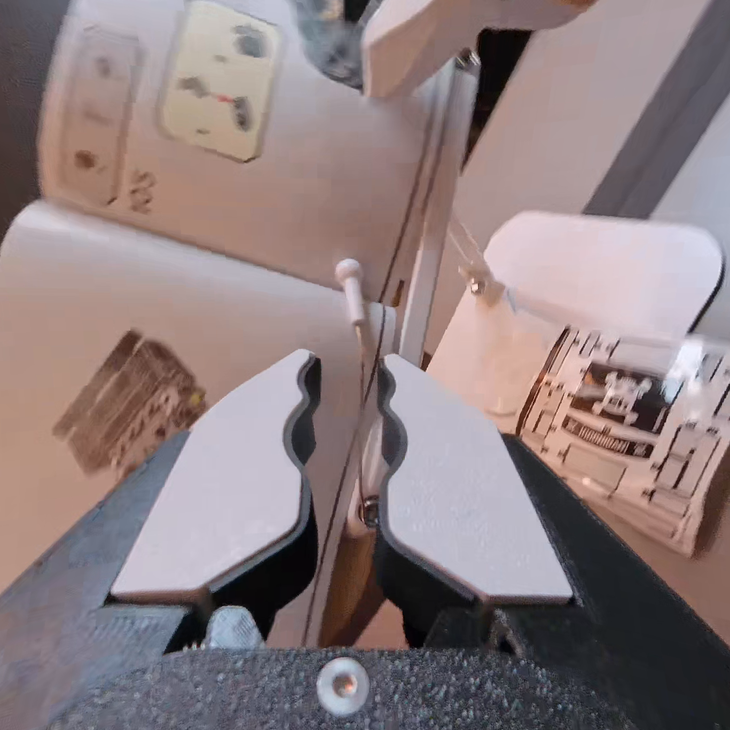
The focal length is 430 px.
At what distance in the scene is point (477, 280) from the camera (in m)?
0.343

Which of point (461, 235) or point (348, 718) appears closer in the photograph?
point (348, 718)

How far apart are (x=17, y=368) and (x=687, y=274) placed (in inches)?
12.18

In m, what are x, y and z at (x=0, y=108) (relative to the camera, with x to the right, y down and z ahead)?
(-0.118, -0.082, 0.140)

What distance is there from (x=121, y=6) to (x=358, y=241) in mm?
99

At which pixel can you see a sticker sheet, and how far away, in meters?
[644,427], 0.229 meters

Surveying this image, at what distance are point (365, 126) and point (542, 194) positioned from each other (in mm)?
232

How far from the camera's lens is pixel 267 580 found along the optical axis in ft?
0.215

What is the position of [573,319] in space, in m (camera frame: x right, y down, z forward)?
(0.136, -0.029, 0.288)

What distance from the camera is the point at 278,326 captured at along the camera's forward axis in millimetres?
155

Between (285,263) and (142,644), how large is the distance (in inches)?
5.06

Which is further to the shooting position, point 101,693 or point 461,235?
point 461,235

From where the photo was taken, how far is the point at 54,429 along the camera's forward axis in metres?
0.134

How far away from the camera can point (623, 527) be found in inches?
9.23

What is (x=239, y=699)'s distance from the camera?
0.148 ft

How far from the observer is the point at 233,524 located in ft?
0.231

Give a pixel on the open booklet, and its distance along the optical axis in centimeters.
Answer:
(194, 277), 15.0 centimeters

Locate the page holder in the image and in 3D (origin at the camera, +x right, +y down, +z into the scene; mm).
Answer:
(350,289), at (-6, -28, 160)

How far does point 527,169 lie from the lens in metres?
0.363
